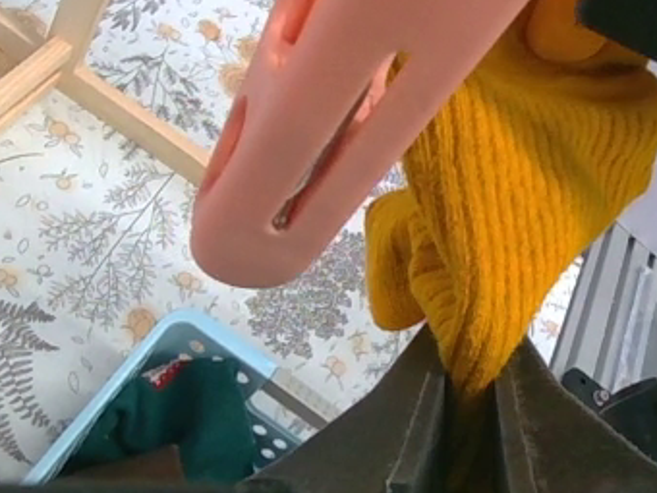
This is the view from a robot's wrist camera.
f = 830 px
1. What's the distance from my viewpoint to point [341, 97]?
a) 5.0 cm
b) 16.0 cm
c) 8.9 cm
c
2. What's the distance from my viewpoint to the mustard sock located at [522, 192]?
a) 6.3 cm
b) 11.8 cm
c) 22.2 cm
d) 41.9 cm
b
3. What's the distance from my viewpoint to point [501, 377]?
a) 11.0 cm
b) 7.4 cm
a
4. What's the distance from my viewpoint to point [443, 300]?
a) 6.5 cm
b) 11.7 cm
b
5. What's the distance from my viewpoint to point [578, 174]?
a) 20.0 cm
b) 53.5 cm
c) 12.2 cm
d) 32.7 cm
c
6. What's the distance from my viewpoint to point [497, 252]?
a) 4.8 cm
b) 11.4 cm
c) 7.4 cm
b
